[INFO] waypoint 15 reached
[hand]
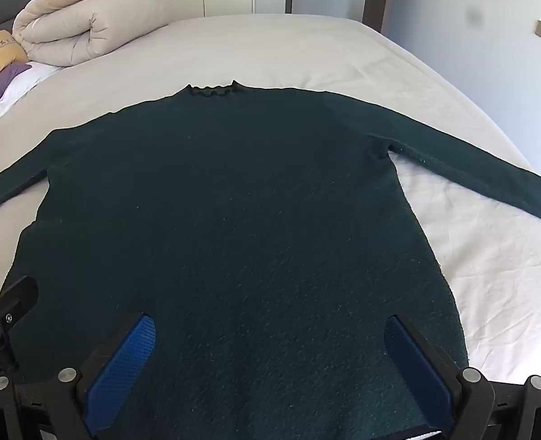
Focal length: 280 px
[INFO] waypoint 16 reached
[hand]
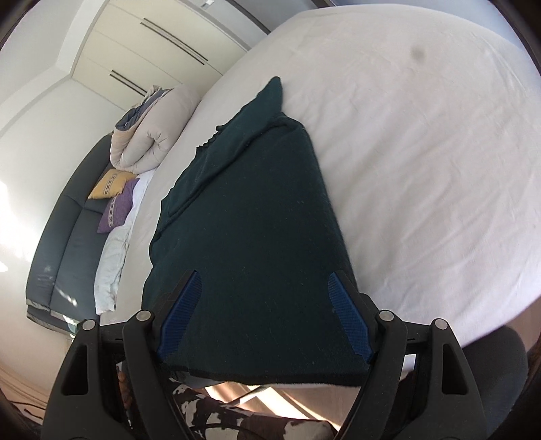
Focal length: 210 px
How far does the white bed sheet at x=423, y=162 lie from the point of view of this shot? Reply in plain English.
Somewhere near 0.143 m.

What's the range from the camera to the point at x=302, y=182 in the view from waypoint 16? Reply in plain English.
Roughly 0.241 m from the viewpoint.

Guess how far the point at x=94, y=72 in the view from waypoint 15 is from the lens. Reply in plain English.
Roughly 0.786 m from the viewpoint.

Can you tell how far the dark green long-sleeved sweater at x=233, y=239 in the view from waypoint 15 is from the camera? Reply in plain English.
Roughly 0.302 m from the viewpoint.

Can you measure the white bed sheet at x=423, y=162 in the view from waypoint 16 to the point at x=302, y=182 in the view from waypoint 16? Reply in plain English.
0.137 m

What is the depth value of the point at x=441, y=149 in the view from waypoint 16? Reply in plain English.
That's 0.130 m.

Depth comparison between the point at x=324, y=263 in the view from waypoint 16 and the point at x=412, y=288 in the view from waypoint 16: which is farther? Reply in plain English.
Farther: the point at x=324, y=263 in the view from waypoint 16

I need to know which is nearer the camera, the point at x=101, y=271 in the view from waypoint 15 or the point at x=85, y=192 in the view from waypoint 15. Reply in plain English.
The point at x=101, y=271 in the view from waypoint 15 is closest.

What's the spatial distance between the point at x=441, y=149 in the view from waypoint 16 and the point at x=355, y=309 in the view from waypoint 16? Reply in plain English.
Looks like 0.161 m.

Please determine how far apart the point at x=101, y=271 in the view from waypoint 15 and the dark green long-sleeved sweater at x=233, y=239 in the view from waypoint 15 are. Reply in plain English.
Around 0.155 m.

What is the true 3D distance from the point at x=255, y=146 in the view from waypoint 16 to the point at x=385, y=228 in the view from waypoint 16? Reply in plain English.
I get 0.284 m.

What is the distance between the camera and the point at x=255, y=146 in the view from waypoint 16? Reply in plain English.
Around 0.368 m.

